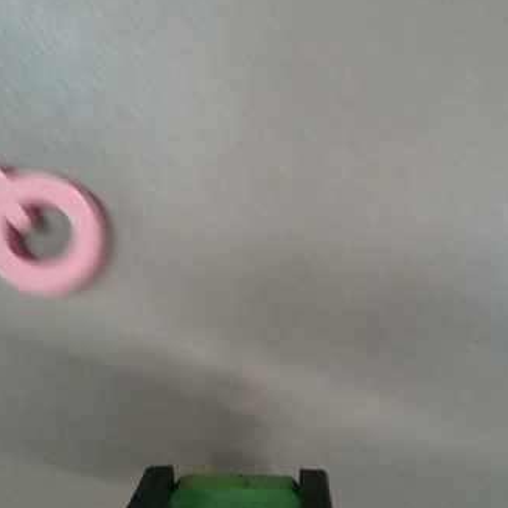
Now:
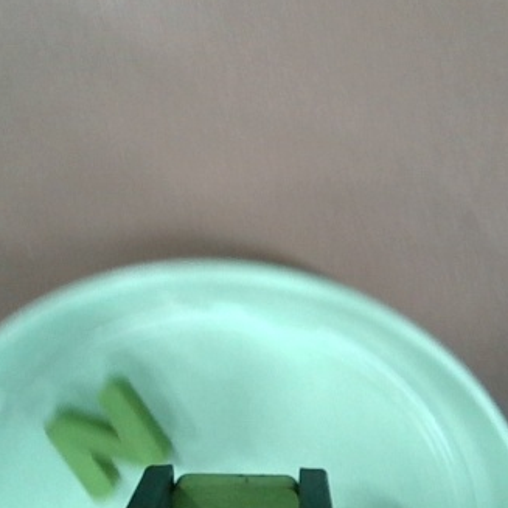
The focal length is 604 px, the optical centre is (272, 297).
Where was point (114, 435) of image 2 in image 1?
out of view
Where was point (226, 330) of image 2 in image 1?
out of view
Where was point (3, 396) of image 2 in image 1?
out of view
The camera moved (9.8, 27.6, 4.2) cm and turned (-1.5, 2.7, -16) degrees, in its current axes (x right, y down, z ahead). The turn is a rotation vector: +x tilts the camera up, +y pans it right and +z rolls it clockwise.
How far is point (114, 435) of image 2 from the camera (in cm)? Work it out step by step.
Match in image 1: out of view, so can't triangulate
Depth by eye ≈ 19.0 cm
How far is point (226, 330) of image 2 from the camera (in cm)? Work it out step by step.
Match in image 1: out of view, so can't triangulate
Depth by eye ≈ 18.6 cm
